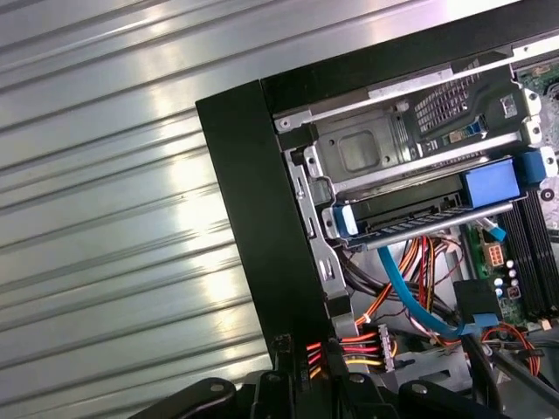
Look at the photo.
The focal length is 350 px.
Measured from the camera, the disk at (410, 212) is 19.8 centimetres away.
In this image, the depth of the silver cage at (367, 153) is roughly 34.7 centimetres.
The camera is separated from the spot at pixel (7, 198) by 36.6 centimetres.
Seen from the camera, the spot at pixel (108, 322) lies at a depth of 36.6 centimetres.
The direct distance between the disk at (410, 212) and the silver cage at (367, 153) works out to 16.2 centimetres.
